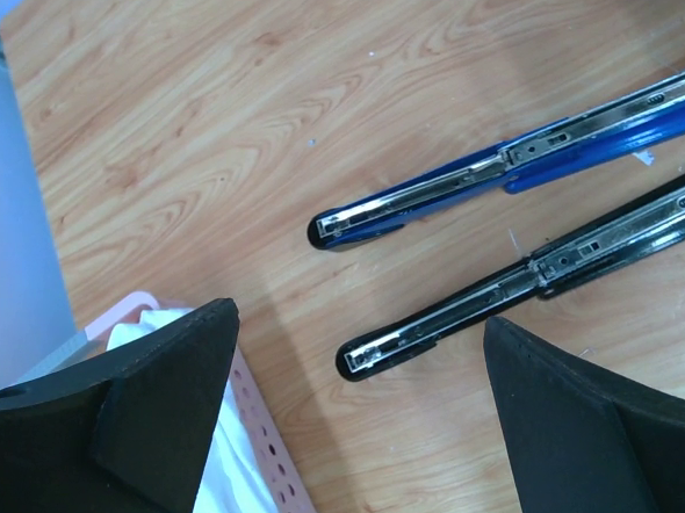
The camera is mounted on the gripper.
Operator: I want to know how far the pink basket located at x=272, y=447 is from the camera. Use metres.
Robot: 0.325 meters
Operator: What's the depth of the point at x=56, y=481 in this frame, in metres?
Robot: 0.066 meters
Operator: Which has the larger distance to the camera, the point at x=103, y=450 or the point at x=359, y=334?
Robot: the point at x=359, y=334
